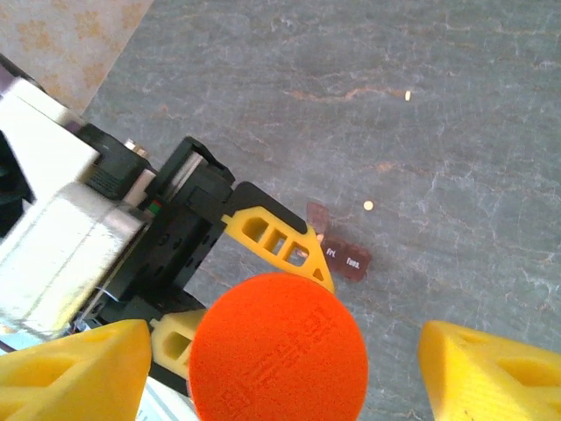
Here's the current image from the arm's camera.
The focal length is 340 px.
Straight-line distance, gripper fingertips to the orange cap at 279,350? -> roughly 0.2 in
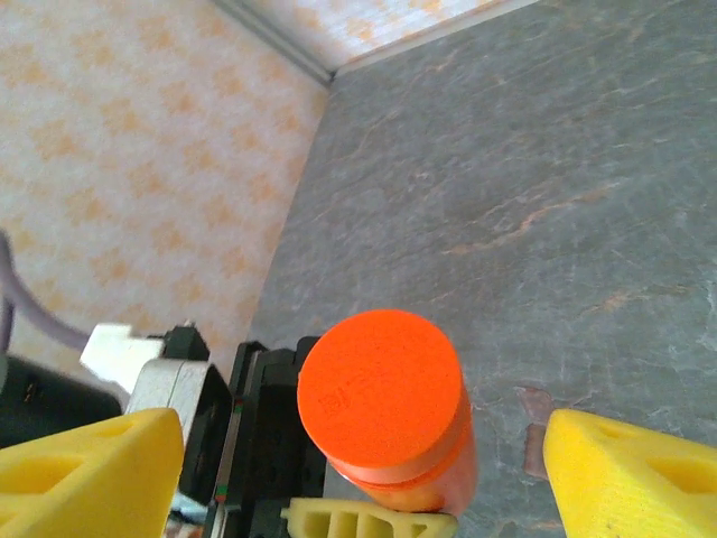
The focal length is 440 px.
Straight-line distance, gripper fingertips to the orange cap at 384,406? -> roughly 1.3 in
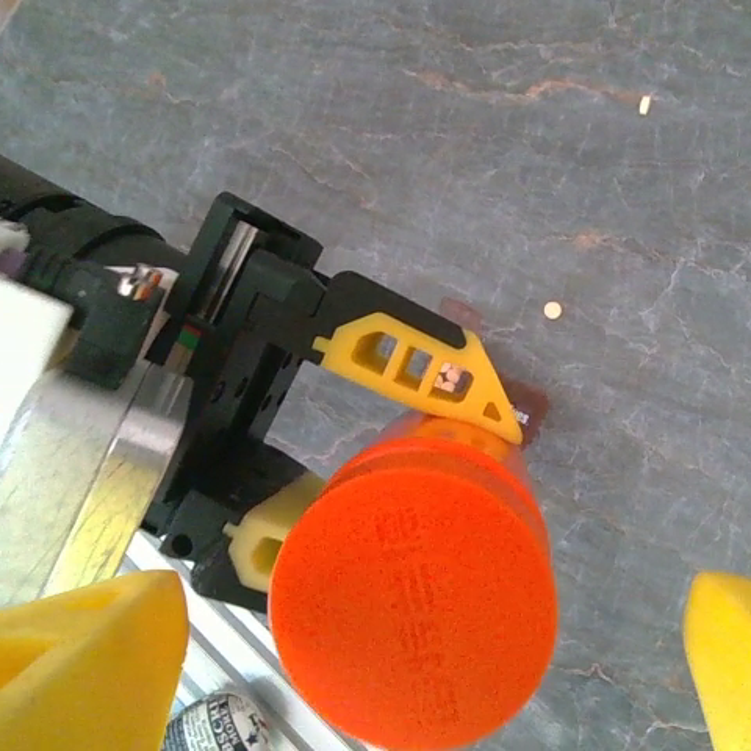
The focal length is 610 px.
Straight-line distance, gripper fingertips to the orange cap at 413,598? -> roughly 0.5 in
